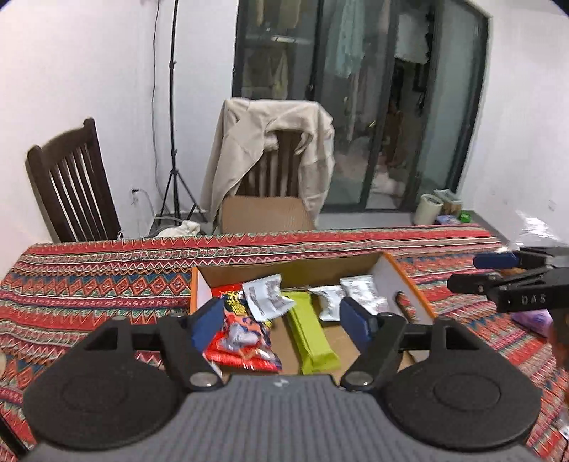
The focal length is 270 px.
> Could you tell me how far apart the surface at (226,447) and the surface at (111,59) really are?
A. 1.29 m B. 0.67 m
A
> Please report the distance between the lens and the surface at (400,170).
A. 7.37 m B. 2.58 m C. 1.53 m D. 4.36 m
B
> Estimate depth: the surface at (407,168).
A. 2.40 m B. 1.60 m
A
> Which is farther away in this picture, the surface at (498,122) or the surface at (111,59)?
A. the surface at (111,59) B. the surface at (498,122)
B
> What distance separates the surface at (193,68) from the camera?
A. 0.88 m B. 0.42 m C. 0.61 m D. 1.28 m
D
